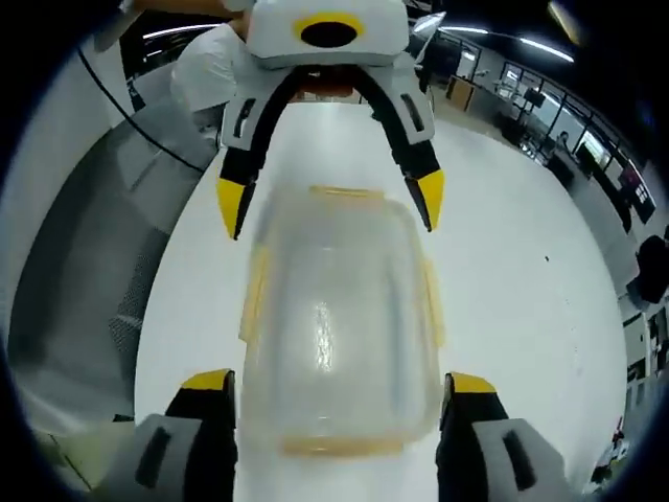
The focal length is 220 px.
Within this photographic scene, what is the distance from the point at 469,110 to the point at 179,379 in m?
5.217

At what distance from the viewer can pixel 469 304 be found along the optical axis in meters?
0.206

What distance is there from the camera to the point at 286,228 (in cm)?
24.0

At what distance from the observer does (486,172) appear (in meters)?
0.366

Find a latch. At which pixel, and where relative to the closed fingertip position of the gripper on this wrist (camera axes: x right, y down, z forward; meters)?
(254, 297), offset (-0.087, -0.026, 0.068)

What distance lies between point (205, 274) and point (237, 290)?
4.5cm

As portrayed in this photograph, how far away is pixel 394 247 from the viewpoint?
0.775 feet

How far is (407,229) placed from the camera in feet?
0.824

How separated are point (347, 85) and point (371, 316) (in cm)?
19.1

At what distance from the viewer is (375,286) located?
21.1 centimetres

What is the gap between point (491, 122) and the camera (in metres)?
2.964

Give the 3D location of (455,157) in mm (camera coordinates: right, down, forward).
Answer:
(253, -230, 374)

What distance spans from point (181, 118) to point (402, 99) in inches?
14.85

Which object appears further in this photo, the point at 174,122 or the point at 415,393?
the point at 174,122

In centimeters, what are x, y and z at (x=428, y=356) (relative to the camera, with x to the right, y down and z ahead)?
(8.5, 8.2, 17.7)

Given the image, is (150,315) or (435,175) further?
(150,315)

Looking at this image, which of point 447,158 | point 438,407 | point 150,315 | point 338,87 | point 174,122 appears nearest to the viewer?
point 338,87

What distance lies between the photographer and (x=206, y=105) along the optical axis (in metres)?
0.487
